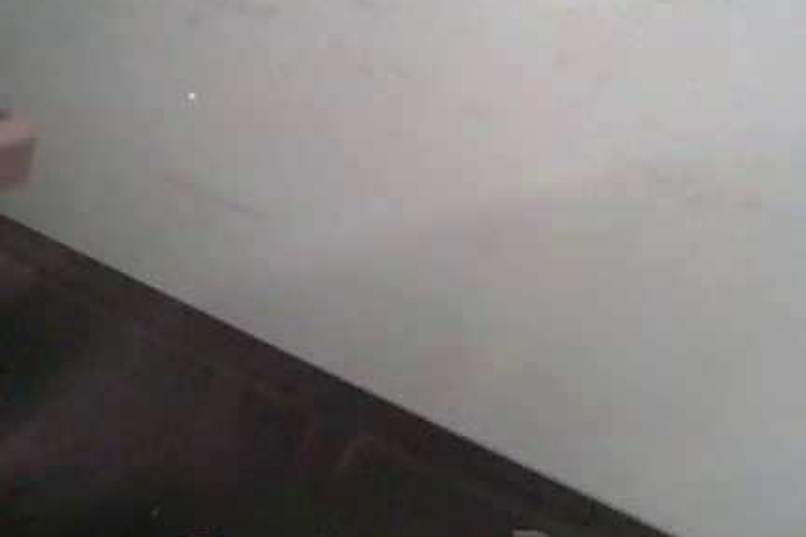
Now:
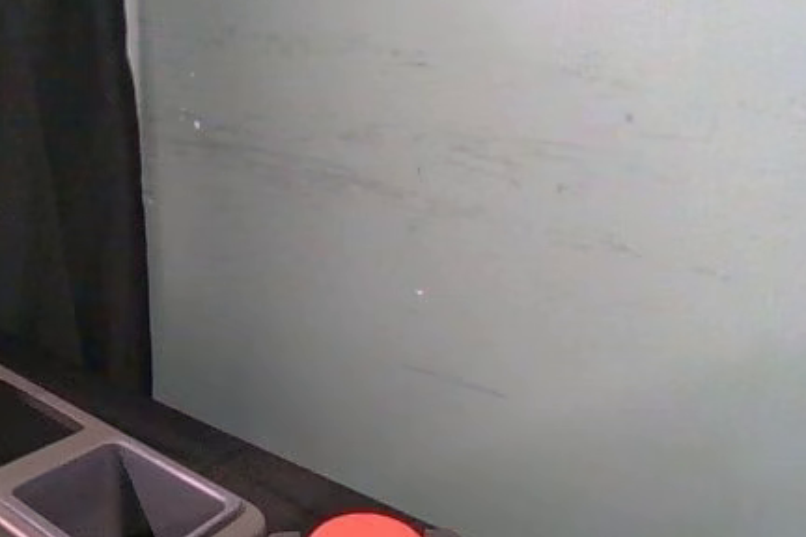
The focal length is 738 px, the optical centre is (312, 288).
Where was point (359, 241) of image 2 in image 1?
[131, 26]
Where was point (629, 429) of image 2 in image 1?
[378, 261]
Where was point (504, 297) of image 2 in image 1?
[281, 112]
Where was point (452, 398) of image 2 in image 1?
[209, 215]
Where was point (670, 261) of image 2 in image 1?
[448, 97]
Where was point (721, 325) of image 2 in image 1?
[480, 167]
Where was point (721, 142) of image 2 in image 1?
out of view
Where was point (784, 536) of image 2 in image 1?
[491, 368]
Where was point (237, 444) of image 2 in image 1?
out of view
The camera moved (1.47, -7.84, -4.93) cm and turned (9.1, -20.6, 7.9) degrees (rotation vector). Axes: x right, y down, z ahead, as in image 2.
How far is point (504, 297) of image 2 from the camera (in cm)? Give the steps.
In image 1: (281, 112)
Lens distortion: small
Corrected for the turn = (281, 112) rotated by (-9.1, 20.6, -7.9) degrees = (535, 215)
Shift in y = 215 - 297 = -82 px
Pixels from centre = 215 - 288 = -73 px
Depth = (focal length * move down - pixels from centre * move ahead) / shift = (738 * (-7.84) - (-73) * (-4.93)) / (-82) = (-5785.92 - 359.89) / (-82) = -6145.81 / (-82) = 74.9 cm
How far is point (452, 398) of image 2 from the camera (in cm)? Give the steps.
In image 1: (209, 215)
Lens distortion: small
Corrected for the turn = (209, 215) rotated by (-9.1, 20.6, -7.9) degrees = (476, 330)
Shift in y = 330 - 398 = -68 px
Pixels from centre = 330 - 288 = 42 px
Depth = (focal length * move down - pixels from centre * move ahead) / shift = (738 * (-7.84) - 42 * (-4.93)) / (-68) = (-5785.92 - (-207.06)) / (-68) = -5578.86 / (-68) = 82.0 cm
